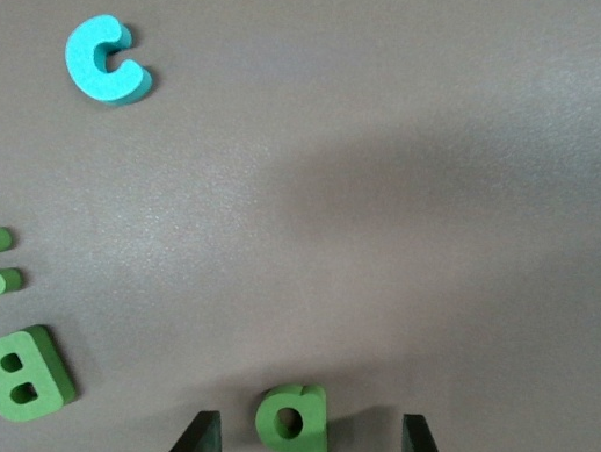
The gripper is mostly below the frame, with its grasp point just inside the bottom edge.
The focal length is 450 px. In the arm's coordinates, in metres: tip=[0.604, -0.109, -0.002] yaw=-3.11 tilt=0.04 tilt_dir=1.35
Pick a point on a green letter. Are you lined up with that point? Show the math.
Green letter: at (291, 423)
Going straight down, the gripper lands at: (310, 445)
Gap right in the picture ≈ -0.008 m
Gap up in the picture ≈ 0.007 m
Picture right, in the arm's axes = (cos(yaw), sin(yaw)) = (cos(-3.11), sin(-3.11)) = (-1.000, -0.032)
Picture up, in the arm's axes = (-sin(yaw), cos(yaw)) = (0.032, -1.000)
Move = gap right × picture right + gap up × picture up = -0.008 × (-1.000, -0.032) + 0.007 × (0.032, -1.000) = (0.008, -0.007) m
Goal = tip + move = (0.604, -0.109) + (0.008, -0.007) = (0.612, -0.116) m
Length of the move = √(0.008² + (-0.007)²) = 0.011 m
Lined up (within 0.02 m)? 0.011 < 0.02, so yes
